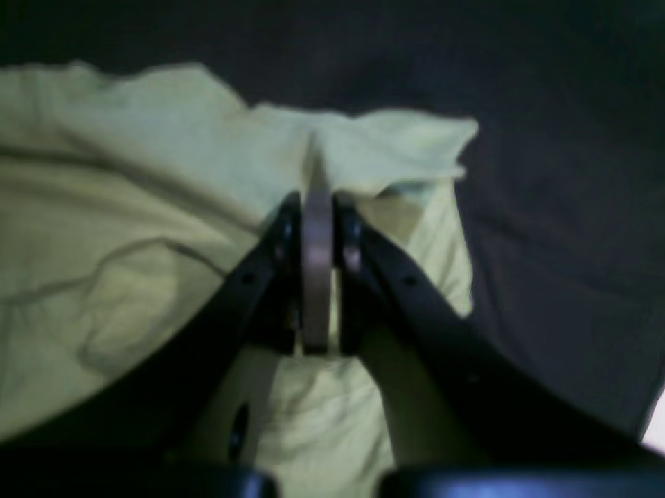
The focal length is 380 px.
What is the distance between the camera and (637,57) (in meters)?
0.27

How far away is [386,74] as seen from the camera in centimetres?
23.4

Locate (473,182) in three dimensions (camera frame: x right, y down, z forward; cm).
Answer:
(9.6, -4.5, 26.0)

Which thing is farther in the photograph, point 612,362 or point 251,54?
point 612,362

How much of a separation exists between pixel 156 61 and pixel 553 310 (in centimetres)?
31.9

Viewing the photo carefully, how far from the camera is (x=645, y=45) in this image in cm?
27.3

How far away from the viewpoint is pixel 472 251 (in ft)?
0.89

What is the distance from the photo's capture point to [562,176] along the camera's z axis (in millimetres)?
276

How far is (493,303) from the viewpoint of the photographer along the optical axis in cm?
28.1

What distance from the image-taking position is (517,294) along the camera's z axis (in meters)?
0.28

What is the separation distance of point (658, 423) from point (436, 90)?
36.6 cm

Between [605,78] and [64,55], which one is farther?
[605,78]

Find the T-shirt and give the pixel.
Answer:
(55, 241)

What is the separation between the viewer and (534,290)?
0.29 m

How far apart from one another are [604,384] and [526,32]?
287mm

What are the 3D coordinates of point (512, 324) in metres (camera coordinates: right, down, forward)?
(0.136, 0.057, 0.289)

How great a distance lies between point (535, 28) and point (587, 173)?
4.28 inches
